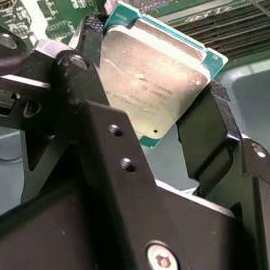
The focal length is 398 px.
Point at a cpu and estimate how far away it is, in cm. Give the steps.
Position in the image: (152, 75)
Opposite edges: (103, 30), (189, 105)
Size in the image = √((189 - 103)² + (105 - 30)²) = 114 px
Real size ≈ 4.3 cm
Depth = focal length × real size / size in the image = 398 × 4.3 / 114 = 15.0 cm
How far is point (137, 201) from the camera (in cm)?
7.3
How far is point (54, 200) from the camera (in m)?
0.074
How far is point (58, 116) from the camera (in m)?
0.105
